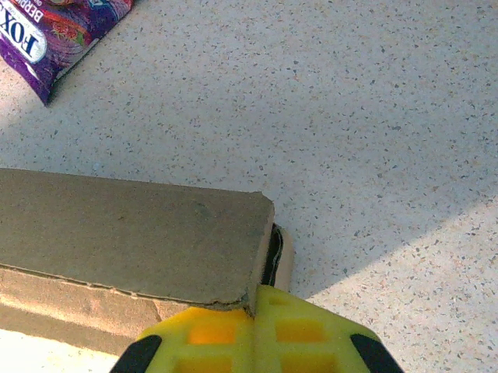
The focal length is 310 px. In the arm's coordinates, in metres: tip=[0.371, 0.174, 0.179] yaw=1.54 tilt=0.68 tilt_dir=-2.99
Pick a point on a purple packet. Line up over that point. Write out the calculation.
Purple packet: pixel (54, 35)
Going straight down, the gripper lands at: (284, 271)
Offset right in the picture ≈ -0.217 m
Offset up in the picture ≈ 0.230 m
Picture right, in the arm's axes = (cos(yaw), sin(yaw)) = (cos(1.54), sin(1.54)) = (0.031, 1.000)
Picture up, in the arm's axes = (-sin(yaw), cos(yaw)) = (-1.000, 0.031)
Move = offset right × picture right + offset up × picture up = -0.217 × (0.031, 1.000) + 0.230 × (-1.000, 0.031) = (-0.237, -0.210) m
Goal = tip + move = (0.371, 0.174) + (-0.237, -0.210) = (0.134, -0.036) m
Length of the move = √((-0.237)² + (-0.210)²) = 0.317 m
Lined up before moving (within 0.02 m)? 0.317 ≥ 0.02, so no
